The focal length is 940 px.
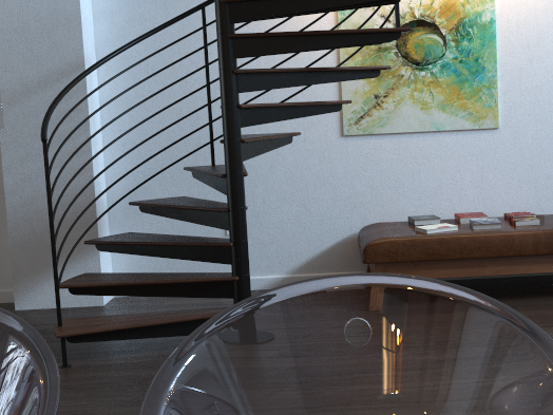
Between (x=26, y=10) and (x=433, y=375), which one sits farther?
(x=26, y=10)

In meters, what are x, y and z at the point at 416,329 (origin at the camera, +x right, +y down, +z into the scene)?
(0.19, 0.17, 1.29)

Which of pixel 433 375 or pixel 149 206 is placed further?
pixel 149 206

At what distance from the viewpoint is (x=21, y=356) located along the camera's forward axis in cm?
128

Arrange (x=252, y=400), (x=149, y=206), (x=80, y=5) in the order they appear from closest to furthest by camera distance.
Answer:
1. (x=252, y=400)
2. (x=149, y=206)
3. (x=80, y=5)

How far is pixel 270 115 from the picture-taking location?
209 inches

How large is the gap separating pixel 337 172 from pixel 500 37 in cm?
148

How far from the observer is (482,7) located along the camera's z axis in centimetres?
638

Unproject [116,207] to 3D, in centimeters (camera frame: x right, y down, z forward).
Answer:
(-112, 0, 670)

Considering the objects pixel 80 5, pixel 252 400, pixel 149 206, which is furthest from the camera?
pixel 80 5

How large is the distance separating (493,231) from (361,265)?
3.96ft

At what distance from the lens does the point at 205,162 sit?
21.7ft

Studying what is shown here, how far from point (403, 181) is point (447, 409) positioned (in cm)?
537

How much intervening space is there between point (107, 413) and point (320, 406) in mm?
2974

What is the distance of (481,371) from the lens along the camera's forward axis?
4.02 ft

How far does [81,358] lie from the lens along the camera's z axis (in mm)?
5069

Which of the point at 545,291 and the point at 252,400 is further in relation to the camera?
the point at 545,291

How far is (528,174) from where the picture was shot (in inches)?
256

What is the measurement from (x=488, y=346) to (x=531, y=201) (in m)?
5.51

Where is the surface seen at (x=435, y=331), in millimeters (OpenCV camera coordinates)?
(218, 170, 1274)

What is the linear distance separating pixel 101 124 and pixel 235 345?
18.2 ft

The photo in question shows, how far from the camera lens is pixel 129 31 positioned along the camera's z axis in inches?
258

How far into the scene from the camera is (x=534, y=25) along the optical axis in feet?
20.9
